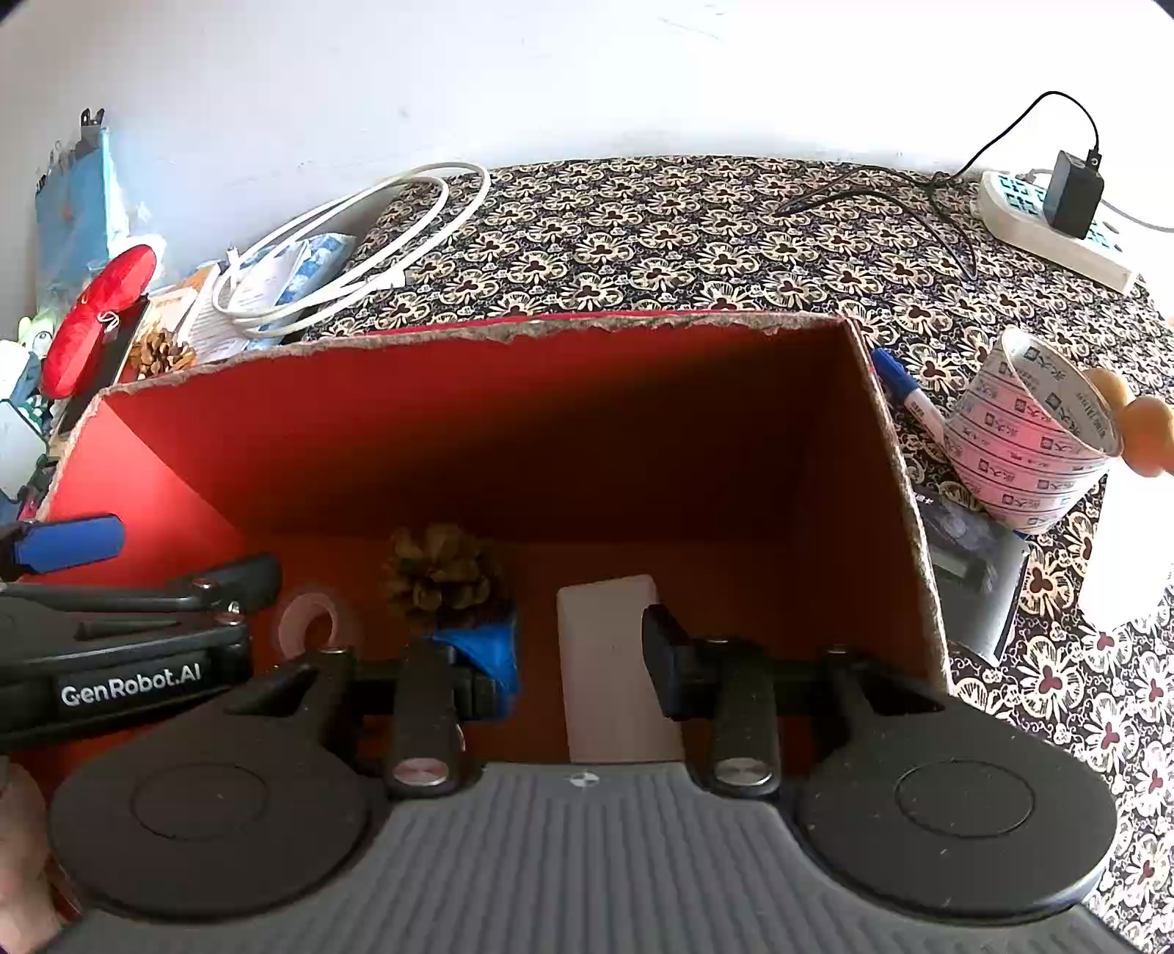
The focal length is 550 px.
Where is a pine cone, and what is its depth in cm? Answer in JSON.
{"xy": [442, 581], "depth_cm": 20.0}
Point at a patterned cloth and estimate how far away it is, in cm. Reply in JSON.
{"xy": [679, 230], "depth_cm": 37.6}
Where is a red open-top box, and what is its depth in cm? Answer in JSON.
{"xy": [723, 455], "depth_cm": 18.1}
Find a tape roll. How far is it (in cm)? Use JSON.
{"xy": [307, 604], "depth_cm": 23.0}
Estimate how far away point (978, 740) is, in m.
0.051
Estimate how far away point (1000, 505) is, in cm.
19.7
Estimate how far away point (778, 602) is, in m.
0.211
